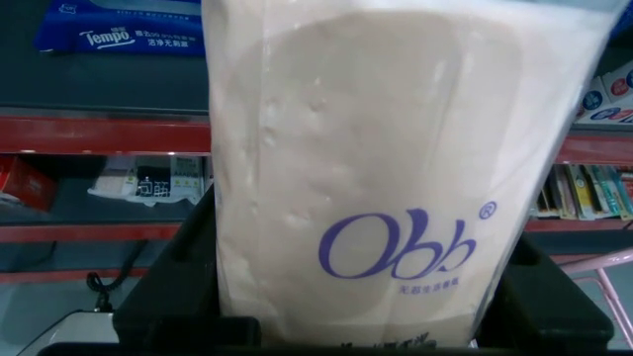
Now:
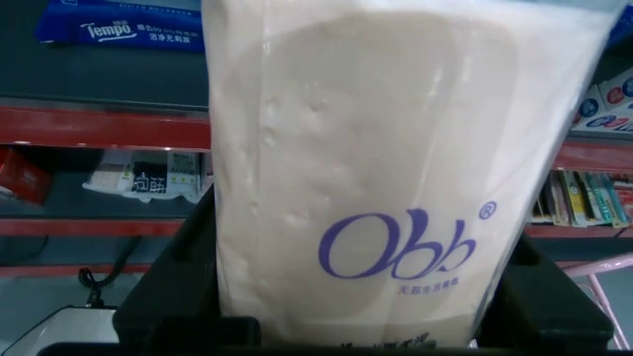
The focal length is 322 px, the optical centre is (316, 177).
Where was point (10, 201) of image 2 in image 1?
[17, 208]
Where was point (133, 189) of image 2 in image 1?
[137, 193]
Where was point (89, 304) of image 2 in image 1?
[97, 308]
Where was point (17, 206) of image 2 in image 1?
[24, 213]
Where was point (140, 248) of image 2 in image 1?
[147, 252]
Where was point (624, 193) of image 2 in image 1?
[631, 185]
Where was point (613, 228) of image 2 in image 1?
[622, 221]
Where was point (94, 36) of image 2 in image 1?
[93, 43]
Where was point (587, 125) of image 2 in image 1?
[592, 117]
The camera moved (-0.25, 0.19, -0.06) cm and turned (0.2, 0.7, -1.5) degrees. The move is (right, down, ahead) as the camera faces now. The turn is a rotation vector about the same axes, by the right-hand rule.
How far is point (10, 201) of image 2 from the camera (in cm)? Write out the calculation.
Match in image 1: (17, 208)
Lens distortion: small
Corrected for the turn = (17, 208) rotated by (-0.2, -0.7, 1.5) degrees = (9, 202)
Disparity in x = 9 - 10 = -1 px, too small to triangulate
Depth ~ 59.1 cm
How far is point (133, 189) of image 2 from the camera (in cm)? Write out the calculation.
Match in image 1: (137, 193)
Lens distortion: small
Corrected for the turn = (137, 193) rotated by (-0.2, -0.7, 1.5) degrees = (131, 189)
Disparity in x = 131 - 133 = -2 px, too small to triangulate
Depth ~ 62.6 cm
